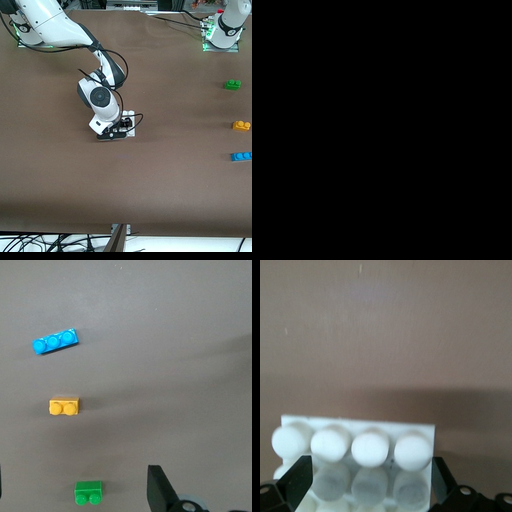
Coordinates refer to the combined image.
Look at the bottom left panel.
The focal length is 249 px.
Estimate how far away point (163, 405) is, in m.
0.584
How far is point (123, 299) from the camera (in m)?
0.553
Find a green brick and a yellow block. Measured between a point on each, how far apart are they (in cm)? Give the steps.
Green brick: pixel (89, 493), depth ~ 57.5 cm
Yellow block: pixel (64, 407), depth ~ 54.5 cm
Difference in the image plane ~ 21.1 cm
Depth difference = 57.5 - 54.5 = 3.0 cm
Straight-line distance = sqrt(difference in the image plane**2 + depth difference**2) = sqrt(21.1**2 + 3.0**2) = 21.3 cm
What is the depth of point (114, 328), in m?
0.563
